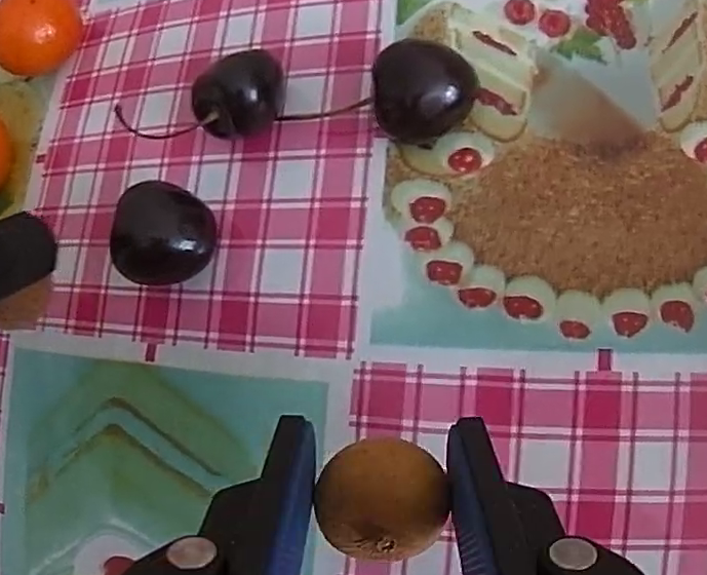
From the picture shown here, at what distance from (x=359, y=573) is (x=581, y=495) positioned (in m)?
0.057

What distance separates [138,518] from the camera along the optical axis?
165 millimetres

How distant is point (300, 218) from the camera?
0.559ft

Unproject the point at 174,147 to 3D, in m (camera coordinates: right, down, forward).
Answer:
(-0.056, -0.043, 0.188)

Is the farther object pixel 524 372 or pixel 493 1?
pixel 493 1

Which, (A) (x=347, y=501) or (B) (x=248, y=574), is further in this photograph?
(A) (x=347, y=501)

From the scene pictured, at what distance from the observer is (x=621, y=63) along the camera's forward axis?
0.153 m

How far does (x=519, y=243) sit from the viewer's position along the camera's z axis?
0.152 meters

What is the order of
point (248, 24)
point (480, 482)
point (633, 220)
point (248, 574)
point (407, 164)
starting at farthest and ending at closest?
point (248, 24), point (407, 164), point (633, 220), point (480, 482), point (248, 574)

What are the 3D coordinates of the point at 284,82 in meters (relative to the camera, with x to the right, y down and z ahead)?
(-0.020, -0.057, 0.170)

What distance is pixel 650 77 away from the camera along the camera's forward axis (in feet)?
0.491

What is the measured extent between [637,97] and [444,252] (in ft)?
0.220

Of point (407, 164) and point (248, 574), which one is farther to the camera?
point (407, 164)

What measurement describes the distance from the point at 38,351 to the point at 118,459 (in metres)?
0.048

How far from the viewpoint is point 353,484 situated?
0.114m

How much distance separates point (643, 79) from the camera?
0.492ft

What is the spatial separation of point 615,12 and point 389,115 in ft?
0.241

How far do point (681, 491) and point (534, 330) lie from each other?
54mm

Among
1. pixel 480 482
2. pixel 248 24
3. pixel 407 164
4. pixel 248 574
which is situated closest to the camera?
pixel 248 574

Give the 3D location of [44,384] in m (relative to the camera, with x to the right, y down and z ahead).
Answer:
(-0.100, 0.032, 0.185)

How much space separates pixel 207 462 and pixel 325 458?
0.034 metres

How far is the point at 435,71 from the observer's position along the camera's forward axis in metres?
0.149

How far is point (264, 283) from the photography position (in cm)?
16.9
